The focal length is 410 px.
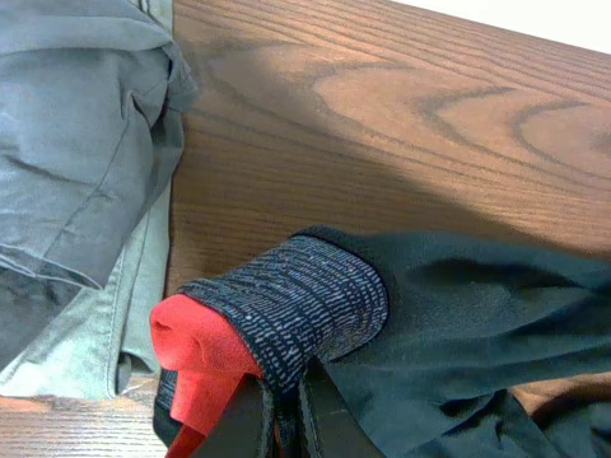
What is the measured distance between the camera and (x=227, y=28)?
33.3 centimetres

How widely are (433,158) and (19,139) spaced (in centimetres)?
30.4

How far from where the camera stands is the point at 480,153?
1.246 ft

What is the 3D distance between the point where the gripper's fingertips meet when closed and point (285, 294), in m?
0.02

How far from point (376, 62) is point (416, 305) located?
21.2 centimetres

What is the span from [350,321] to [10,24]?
0.24 m

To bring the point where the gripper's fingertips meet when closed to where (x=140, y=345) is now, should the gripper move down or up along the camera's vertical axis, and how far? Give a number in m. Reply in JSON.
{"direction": "down", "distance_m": 0.038}

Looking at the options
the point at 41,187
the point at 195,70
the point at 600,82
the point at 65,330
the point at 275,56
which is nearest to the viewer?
the point at 41,187

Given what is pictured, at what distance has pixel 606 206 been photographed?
410 millimetres

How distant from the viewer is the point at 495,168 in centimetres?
38.2

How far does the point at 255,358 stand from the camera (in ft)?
0.27

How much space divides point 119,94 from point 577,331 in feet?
1.26

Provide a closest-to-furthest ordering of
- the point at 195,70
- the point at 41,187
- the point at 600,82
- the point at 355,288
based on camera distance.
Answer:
the point at 355,288 < the point at 41,187 < the point at 195,70 < the point at 600,82

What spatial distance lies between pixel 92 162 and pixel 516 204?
1.136 ft

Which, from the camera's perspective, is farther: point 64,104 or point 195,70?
point 195,70

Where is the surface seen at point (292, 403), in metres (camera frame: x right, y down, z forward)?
(-0.003, 0.036, 0.084)

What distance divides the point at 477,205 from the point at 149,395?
0.30m

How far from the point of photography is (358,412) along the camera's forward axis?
298 mm

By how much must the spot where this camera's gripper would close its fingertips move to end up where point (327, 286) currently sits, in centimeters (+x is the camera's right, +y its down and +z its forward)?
(1.1, -1.9, 1.3)

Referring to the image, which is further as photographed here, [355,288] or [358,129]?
[358,129]

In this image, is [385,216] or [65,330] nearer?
[65,330]

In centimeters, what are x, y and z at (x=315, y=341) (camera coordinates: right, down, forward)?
(0.2, 2.6, 9.5)

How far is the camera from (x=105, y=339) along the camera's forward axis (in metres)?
0.23

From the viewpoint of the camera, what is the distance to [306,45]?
35.1 centimetres

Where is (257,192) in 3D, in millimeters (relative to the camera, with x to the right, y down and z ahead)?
(-37, -28, 315)

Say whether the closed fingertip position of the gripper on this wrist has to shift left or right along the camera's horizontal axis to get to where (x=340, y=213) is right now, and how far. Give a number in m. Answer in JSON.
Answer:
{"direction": "right", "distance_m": 0.033}

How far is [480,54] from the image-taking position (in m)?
0.40
